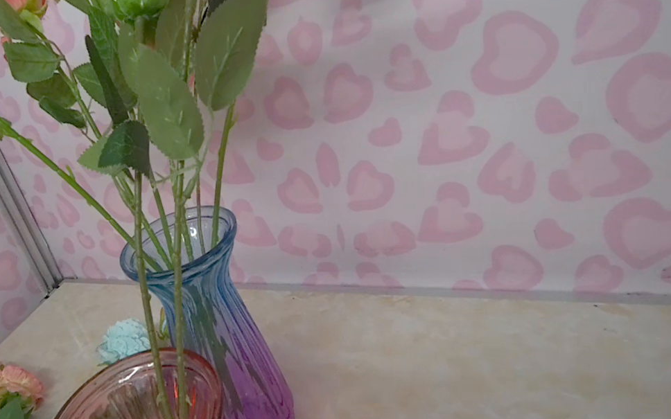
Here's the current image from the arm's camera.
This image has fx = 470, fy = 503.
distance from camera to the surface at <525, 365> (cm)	49.9
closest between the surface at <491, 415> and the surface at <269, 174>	surface at <491, 415>
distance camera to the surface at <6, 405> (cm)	44.8
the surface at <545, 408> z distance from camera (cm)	45.6
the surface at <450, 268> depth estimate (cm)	62.4
